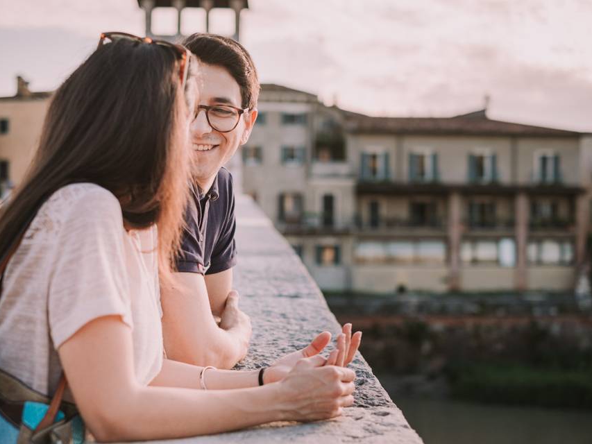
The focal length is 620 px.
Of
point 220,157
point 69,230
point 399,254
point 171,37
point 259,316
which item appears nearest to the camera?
point 69,230

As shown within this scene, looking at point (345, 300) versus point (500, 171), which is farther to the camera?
point (500, 171)

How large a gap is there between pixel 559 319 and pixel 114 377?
23.7 meters

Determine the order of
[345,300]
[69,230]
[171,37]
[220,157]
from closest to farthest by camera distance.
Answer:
[69,230] < [220,157] < [171,37] < [345,300]

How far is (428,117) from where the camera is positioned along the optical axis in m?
30.0

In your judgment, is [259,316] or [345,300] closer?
[259,316]

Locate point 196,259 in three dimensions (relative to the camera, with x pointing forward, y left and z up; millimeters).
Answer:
(1769, 285, -108)

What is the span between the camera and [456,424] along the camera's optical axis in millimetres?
18015

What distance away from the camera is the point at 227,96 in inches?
82.4

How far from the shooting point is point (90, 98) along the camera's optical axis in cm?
123

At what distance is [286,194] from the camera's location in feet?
91.6

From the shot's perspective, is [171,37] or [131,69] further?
[171,37]

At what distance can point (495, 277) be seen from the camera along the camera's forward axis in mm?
27929

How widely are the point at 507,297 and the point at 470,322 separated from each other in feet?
14.4

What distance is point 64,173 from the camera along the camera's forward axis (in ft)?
3.97

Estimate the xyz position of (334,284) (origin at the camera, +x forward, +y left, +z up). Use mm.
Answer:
(27281, -1670, -2749)

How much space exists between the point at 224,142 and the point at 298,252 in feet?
83.4

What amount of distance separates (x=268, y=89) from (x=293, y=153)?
3058mm

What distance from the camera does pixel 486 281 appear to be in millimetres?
27954

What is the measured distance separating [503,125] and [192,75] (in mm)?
30186

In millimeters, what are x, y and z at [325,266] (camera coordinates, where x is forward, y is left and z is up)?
(27369, -1310, -1935)

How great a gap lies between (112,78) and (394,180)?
1097 inches

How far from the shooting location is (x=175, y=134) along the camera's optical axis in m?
1.28
